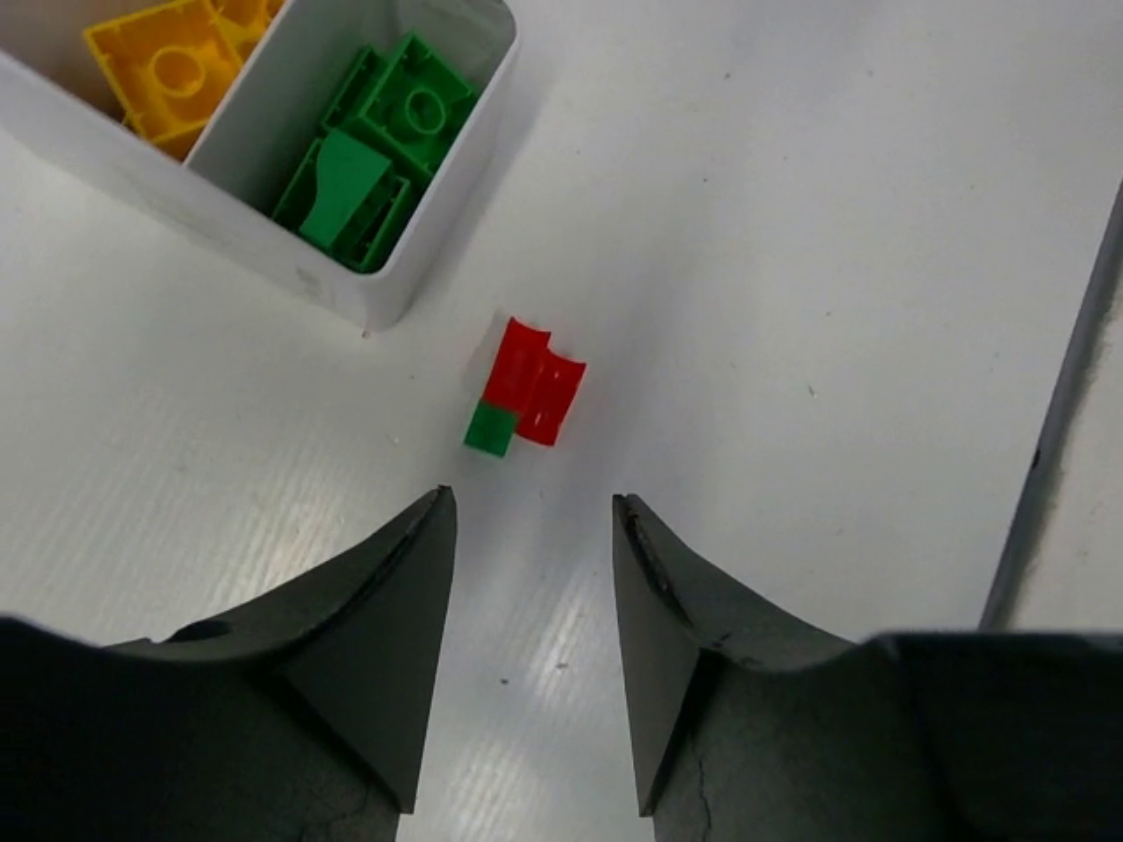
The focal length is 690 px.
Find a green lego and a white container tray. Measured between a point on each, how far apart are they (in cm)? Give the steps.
Green lego: pixel (493, 425), depth: about 24.5 cm
White container tray: pixel (220, 193), depth: about 15.8 cm
Difference across the image: about 7.7 cm
Depth difference = 24.5 - 15.8 = 8.7 cm
Straight-line distance = sqrt(difference across the image^2 + depth difference^2) = sqrt(7.7^2 + 8.7^2) = 11.6 cm
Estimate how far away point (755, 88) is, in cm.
28.8
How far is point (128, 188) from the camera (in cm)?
20.5
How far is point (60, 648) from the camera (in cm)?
3.8
